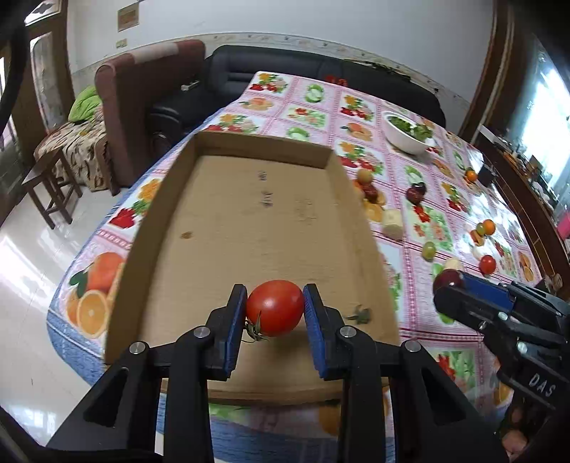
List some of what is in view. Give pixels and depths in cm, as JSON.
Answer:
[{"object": "glossy fruit-print tablecloth", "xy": [356, 107], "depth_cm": 49.5}, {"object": "smooth round red tomato", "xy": [275, 307], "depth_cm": 10.3}]

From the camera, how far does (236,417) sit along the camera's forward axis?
0.11 meters

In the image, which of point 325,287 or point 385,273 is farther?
point 325,287

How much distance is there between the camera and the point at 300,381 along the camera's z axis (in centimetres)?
13.7

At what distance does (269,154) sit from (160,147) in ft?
4.07

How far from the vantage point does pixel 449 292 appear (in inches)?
3.84

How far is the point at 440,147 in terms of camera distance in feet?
1.60

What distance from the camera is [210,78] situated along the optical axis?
127.1 cm

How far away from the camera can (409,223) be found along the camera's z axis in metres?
0.28

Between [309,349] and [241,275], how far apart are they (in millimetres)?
86

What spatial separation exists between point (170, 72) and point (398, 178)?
1523mm

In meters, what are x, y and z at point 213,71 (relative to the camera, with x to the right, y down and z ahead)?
(-0.441, -1.183, 1.243)

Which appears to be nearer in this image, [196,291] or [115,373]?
[115,373]

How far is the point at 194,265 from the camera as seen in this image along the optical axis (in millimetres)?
188

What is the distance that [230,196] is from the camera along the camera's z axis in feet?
0.82

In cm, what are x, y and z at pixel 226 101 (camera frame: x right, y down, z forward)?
(-33.6, -92.3, 131.0)

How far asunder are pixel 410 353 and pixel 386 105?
26.77 inches

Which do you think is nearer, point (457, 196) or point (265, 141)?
point (265, 141)
